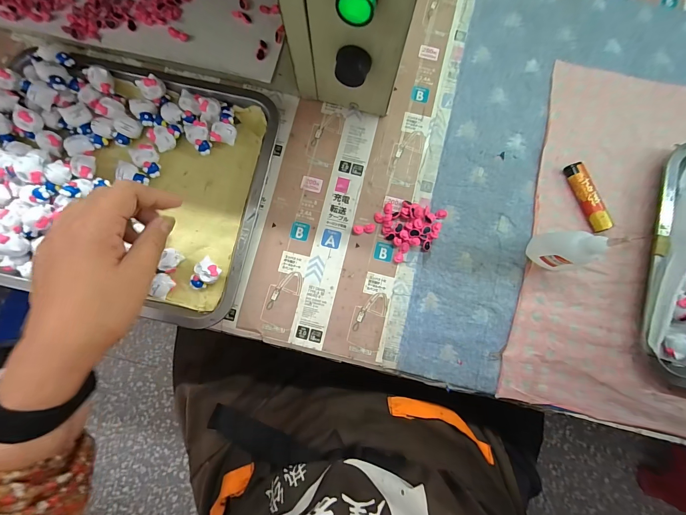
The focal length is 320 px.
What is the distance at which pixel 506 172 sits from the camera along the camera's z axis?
0.36 metres

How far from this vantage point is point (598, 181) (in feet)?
1.18

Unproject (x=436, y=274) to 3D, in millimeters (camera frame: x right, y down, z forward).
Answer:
(103, 19, 345)

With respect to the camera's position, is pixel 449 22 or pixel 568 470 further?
pixel 568 470

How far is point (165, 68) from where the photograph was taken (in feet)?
1.23

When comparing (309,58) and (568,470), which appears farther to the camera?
(568,470)

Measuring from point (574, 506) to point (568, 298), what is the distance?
102.5 cm

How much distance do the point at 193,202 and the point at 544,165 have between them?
39.9 centimetres

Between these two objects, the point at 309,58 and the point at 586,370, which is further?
the point at 586,370

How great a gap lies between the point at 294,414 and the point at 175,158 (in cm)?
32.8

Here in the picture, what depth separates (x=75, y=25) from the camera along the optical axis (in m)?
0.36

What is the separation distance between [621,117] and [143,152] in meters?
0.54

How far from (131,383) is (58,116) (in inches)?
38.56

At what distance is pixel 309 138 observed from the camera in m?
0.36

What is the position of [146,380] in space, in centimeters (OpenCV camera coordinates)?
(-65.0, 40.6, 104.5)

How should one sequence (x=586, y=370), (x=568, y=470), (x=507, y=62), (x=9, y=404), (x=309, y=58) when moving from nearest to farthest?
(x=9, y=404) < (x=309, y=58) < (x=586, y=370) < (x=507, y=62) < (x=568, y=470)

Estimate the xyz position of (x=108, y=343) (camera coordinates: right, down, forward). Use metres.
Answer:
(-0.171, 0.063, 0.230)

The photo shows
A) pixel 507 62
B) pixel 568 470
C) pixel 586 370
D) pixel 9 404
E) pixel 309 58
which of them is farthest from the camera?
pixel 568 470

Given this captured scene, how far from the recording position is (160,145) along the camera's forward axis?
13.66 inches

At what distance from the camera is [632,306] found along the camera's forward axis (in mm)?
332

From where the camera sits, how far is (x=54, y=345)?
0.687 feet

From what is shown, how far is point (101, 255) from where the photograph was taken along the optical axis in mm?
221

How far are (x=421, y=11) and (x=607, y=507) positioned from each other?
136.8 cm
